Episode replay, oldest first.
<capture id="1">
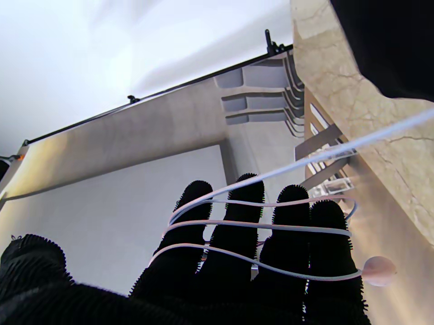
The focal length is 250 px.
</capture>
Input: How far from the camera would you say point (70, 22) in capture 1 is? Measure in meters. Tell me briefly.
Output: Approximately 1.30 meters.
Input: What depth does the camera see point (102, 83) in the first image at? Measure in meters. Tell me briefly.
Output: It's about 1.55 meters away.
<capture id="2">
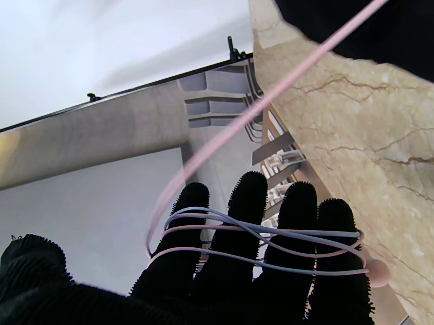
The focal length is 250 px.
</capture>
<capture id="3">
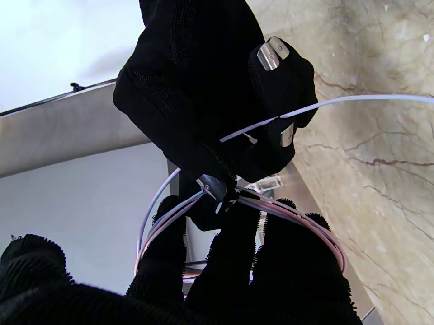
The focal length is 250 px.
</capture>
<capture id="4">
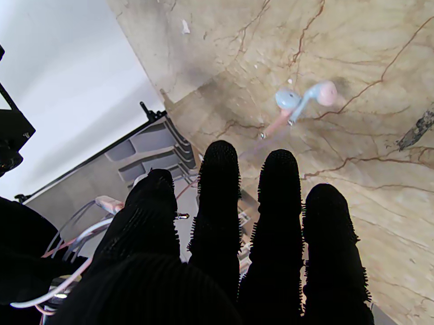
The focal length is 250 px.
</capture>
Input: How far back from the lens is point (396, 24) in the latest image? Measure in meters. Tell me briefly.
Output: Estimated at 0.14 meters.
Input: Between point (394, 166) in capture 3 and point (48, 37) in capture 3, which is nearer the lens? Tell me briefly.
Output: Going with point (394, 166) in capture 3.
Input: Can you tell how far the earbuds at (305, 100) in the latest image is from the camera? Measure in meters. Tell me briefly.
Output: Somewhere near 0.24 meters.
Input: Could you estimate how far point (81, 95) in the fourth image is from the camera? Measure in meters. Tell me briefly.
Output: About 1.36 meters.
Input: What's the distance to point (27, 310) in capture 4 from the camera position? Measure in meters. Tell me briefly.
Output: That's 0.14 meters.
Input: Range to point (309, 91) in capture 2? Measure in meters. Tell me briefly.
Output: That's 0.49 meters.
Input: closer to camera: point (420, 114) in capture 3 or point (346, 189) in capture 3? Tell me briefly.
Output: Point (420, 114) in capture 3.
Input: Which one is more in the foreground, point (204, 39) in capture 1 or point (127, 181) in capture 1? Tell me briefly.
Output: Point (127, 181) in capture 1 is closer to the camera.
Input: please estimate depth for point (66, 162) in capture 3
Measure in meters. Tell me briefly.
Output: About 0.74 meters from the camera.
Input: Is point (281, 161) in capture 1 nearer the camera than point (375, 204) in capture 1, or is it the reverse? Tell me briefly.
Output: Point (375, 204) in capture 1, it seems.
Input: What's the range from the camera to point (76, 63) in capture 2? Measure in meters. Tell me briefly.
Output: Close to 1.41 meters.
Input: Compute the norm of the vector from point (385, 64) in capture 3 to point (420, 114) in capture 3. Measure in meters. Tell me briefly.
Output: It comes to 0.06 meters.
